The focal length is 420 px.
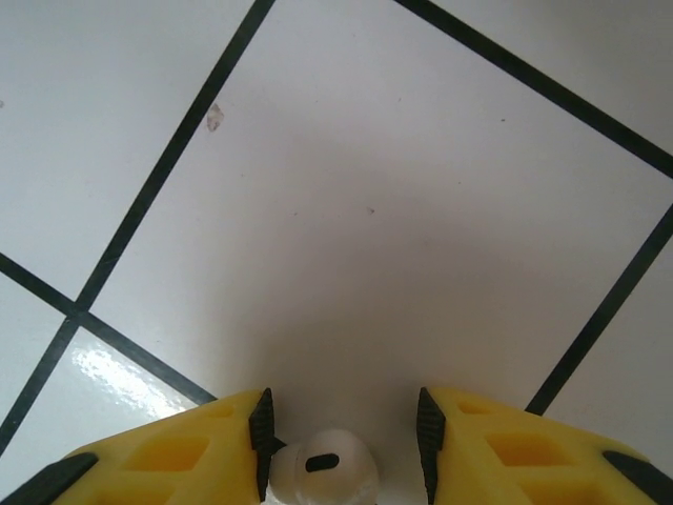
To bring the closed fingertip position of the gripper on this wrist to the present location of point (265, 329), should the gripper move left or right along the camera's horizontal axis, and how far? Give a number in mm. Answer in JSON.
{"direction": "left", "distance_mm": 18}

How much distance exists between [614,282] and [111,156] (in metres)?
0.114

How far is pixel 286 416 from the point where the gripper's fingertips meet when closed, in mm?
14

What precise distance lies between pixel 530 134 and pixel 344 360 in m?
0.063

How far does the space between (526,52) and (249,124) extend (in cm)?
6.1

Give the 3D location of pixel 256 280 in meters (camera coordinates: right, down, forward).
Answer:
(-0.018, 0.005, 0.093)

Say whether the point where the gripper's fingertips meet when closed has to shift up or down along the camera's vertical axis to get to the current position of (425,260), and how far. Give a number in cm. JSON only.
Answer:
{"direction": "up", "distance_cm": 3.4}

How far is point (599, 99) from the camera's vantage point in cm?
8.6

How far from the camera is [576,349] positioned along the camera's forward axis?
0.090 meters

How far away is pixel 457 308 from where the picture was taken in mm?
91

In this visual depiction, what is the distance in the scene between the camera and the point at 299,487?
0.086 m

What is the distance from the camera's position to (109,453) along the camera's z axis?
0.208 ft

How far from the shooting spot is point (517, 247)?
0.089 metres

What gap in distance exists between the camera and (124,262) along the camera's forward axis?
0.095m

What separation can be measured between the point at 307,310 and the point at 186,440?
1.39 inches

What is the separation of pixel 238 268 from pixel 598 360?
82mm

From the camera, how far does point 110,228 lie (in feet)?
0.309

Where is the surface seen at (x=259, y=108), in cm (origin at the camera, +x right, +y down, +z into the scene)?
(-1.7, -3.2, 9.1)

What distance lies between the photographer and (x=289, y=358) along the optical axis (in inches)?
3.69

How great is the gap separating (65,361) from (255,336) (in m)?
0.046

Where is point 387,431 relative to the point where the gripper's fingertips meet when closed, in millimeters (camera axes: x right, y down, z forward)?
(10, 5, 0)

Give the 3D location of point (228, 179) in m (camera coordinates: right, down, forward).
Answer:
(-0.024, -0.017, 0.092)
